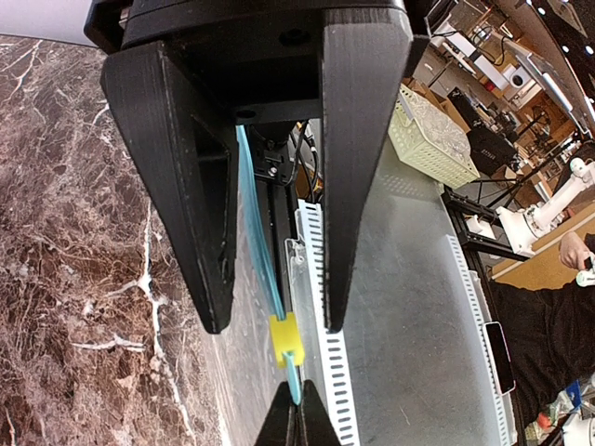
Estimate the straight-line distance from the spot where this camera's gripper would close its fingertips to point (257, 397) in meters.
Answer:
0.240

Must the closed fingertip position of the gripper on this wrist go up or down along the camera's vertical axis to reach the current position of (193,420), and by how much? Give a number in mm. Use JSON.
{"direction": "down", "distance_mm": 131}

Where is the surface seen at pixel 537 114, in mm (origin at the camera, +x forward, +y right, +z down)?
(3667, 3818, -1685)

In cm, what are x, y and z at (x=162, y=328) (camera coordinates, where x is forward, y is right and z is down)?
(28.7, -12.6, 10.3)

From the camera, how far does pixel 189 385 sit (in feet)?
0.886

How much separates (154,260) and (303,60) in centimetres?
28.6

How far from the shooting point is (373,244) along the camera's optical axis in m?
0.498

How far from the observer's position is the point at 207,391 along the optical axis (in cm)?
27.4

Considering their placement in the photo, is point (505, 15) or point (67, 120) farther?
point (505, 15)

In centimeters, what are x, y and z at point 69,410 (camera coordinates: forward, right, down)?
(20.1, -19.5, 16.4)

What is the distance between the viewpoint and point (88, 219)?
303 millimetres

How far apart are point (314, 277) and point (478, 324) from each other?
385mm

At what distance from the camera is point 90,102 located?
0.380m

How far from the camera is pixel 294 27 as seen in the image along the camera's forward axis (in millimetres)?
66

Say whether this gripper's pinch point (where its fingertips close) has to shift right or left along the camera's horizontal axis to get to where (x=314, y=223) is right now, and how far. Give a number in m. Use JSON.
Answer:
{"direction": "right", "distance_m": 0.034}

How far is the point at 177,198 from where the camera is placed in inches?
2.87

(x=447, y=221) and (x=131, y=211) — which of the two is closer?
(x=131, y=211)

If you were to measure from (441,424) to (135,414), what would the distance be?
40.9cm

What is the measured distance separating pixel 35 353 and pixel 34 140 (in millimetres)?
263

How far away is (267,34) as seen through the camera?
0.068 m

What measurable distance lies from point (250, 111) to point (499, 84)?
71.4cm

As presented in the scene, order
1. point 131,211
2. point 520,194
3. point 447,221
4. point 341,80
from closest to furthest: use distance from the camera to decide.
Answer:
point 341,80
point 131,211
point 447,221
point 520,194

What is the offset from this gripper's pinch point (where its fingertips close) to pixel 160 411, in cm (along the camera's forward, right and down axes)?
(15.1, -12.2, 11.8)

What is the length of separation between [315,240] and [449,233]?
37.4 cm

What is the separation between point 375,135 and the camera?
0.065 metres

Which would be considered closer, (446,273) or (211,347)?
(211,347)

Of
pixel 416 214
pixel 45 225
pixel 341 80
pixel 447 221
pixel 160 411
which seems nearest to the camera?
pixel 341 80
